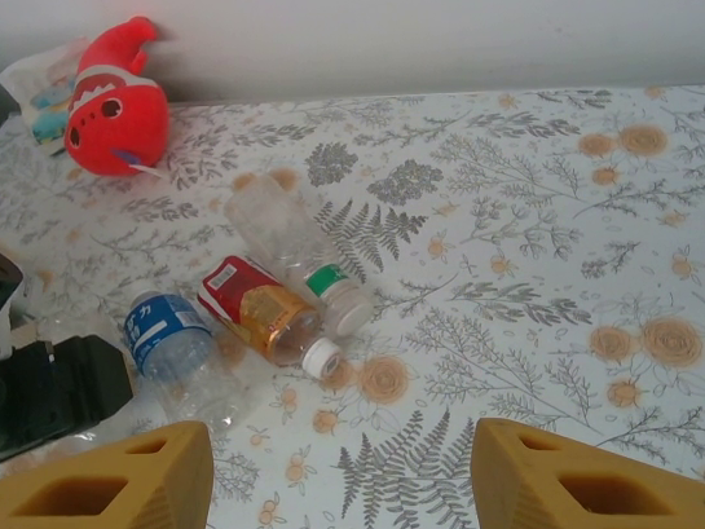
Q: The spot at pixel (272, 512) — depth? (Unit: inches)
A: 14.9 in from the camera.
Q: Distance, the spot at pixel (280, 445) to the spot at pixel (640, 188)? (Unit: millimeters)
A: Roughly 379 mm.
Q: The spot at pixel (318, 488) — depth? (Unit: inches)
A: 14.9 in, roughly.
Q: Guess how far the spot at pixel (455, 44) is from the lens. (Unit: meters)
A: About 0.574 m from the camera.
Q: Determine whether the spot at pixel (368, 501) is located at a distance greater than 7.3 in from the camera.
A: yes
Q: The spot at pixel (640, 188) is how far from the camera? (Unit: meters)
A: Around 0.452 m.
